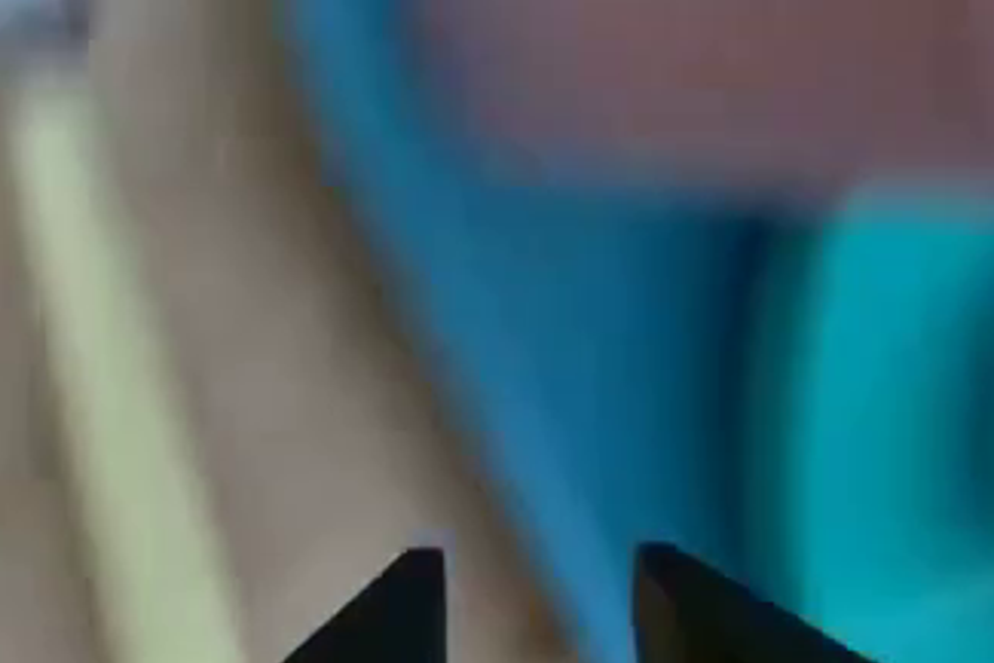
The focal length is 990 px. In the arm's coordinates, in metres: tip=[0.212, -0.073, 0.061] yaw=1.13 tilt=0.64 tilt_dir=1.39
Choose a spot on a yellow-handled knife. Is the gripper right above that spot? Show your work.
Yellow-handled knife: at (111, 426)
Going straight down, the gripper lands at: (246, 451)
Error right in the picture ≈ -0.022 m
Error up in the picture ≈ 0.007 m
Picture right, in the arm's axes = (cos(yaw), sin(yaw)) = (cos(1.13), sin(1.13)) = (0.427, 0.904)
Picture up, in the arm's axes = (-sin(yaw), cos(yaw)) = (-0.904, 0.427)
Move = error right × picture right + error up × picture up = -0.022 × (0.427, 0.904) + 0.007 × (-0.904, 0.427) = (-0.016, -0.017) m
Target = tip + move = (0.212, -0.073) + (-0.016, -0.017) = (0.196, -0.090) m
Distance to move = √((-0.016)² + (-0.017)²) = 0.023 m
Lined up (within 0.02 m)? 0.023 ≥ 0.02, so no
